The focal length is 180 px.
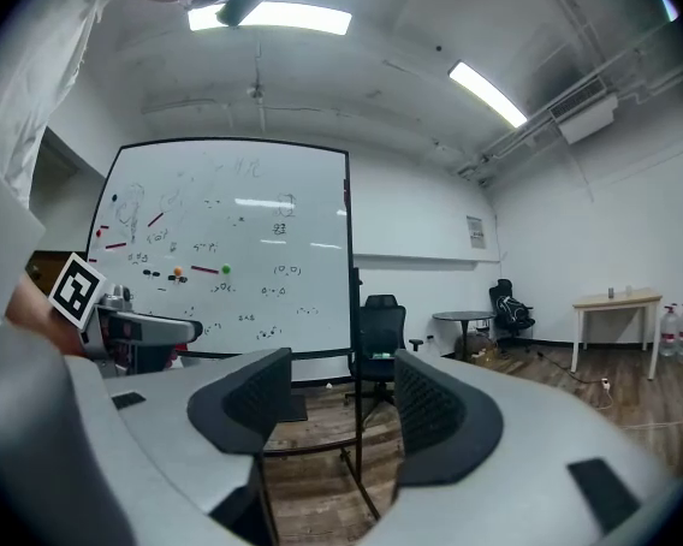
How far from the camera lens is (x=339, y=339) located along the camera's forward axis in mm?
672

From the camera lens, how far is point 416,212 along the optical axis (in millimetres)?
2300

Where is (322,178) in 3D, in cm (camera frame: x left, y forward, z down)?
(8.1, 72.5, -41.1)

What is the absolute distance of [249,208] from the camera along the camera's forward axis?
62.8 centimetres

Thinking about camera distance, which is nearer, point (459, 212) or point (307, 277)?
point (307, 277)

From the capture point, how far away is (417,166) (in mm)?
2414

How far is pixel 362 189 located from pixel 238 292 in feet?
6.54

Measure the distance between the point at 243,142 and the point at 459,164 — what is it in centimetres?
329.5

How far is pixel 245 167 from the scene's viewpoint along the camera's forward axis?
0.63m

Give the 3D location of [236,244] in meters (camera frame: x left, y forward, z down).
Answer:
(0.386, 0.603, -0.100)

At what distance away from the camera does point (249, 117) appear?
5.289 ft

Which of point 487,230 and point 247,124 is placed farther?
point 487,230

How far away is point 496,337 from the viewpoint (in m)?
2.47

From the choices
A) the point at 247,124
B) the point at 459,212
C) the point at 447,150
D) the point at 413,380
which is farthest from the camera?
the point at 459,212

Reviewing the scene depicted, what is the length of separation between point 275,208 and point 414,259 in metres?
2.02

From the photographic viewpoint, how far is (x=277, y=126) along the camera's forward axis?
72.28 inches

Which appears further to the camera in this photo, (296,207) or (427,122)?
(427,122)

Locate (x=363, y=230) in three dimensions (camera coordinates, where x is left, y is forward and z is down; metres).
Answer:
(-0.262, 2.070, -0.500)

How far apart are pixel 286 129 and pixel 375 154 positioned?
126.6 centimetres

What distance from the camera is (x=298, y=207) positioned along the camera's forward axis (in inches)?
26.98

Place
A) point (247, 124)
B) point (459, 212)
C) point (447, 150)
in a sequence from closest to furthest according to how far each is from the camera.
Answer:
point (247, 124), point (447, 150), point (459, 212)

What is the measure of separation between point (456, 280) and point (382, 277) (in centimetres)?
125.5

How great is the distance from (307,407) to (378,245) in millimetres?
1843
